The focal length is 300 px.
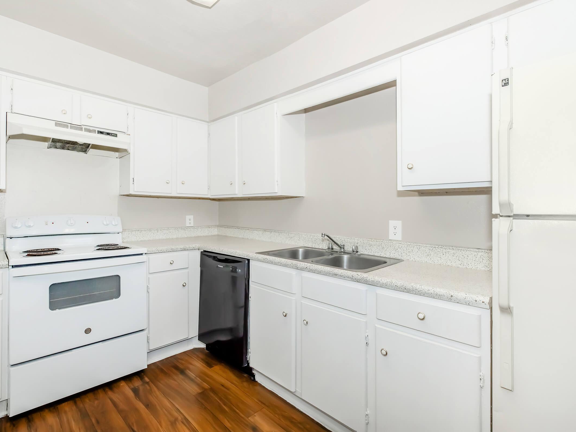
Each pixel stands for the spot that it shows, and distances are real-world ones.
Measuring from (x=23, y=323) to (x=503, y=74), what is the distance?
8.85ft

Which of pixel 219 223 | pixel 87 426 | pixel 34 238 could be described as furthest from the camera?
pixel 219 223

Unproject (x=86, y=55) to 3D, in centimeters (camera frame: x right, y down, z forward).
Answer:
(-156, -125, 229)

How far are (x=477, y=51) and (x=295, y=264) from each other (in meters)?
1.43

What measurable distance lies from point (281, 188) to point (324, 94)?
772 mm

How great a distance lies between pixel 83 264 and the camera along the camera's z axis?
1.95 metres

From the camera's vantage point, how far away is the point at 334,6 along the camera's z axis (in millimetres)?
1892

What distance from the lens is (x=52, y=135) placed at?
2046 mm

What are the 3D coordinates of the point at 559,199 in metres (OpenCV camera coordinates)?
(0.89, -0.05, 1.05)

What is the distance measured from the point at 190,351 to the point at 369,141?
2.28 meters

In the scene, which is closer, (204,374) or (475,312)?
(475,312)

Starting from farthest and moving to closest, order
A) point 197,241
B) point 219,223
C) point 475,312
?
point 219,223 → point 197,241 → point 475,312

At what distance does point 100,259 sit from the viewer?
204 centimetres

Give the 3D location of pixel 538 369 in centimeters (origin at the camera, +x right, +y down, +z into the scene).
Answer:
(86, 53, 109)

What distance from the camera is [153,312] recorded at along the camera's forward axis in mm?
2387

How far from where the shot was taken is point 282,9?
193 cm

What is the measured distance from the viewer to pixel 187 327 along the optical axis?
2.60m

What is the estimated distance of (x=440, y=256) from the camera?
187cm

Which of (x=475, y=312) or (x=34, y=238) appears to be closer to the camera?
(x=475, y=312)

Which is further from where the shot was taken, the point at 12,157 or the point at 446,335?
the point at 12,157

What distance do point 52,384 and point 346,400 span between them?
179cm

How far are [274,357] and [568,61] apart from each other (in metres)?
2.01

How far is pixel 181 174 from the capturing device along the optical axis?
289 cm
